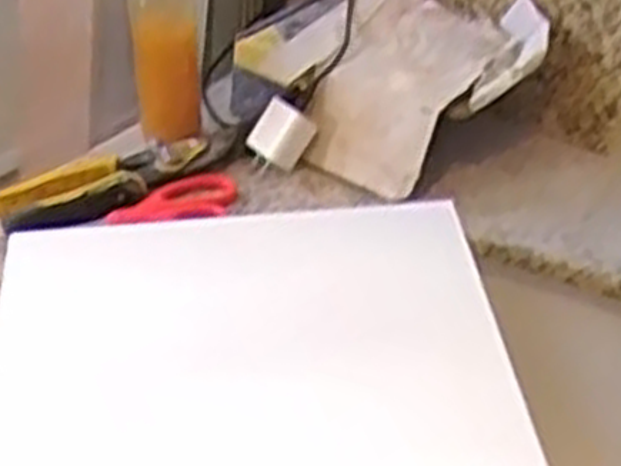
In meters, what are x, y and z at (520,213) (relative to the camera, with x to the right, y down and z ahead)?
(0.157, -0.014, 0.847)

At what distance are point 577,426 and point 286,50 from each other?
0.37 metres

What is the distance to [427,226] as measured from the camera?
732mm

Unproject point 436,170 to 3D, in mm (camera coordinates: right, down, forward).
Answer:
(99, -49, 892)

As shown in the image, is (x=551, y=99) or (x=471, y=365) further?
(x=551, y=99)

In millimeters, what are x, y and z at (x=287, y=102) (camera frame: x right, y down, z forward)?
(-18, -101, 878)

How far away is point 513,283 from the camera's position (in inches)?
31.87

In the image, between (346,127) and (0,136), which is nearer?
(346,127)

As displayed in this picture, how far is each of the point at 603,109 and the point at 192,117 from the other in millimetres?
326

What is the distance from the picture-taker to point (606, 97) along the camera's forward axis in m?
0.88

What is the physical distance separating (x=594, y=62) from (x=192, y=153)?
317 millimetres

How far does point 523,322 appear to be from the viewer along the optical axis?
0.81m

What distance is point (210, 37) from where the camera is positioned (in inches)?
40.71

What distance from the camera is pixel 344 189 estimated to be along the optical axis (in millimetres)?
874

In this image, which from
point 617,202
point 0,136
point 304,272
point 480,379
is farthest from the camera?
point 0,136

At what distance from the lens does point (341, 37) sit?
0.90m

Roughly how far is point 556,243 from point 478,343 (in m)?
0.18

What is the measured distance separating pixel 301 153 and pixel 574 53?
0.734 feet

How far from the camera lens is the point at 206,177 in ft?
2.83

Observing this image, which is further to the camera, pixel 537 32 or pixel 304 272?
pixel 537 32

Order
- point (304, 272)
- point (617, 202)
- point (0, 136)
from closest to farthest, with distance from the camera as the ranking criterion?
point (304, 272)
point (617, 202)
point (0, 136)

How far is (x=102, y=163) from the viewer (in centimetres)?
84.1

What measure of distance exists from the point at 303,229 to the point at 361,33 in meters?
0.22
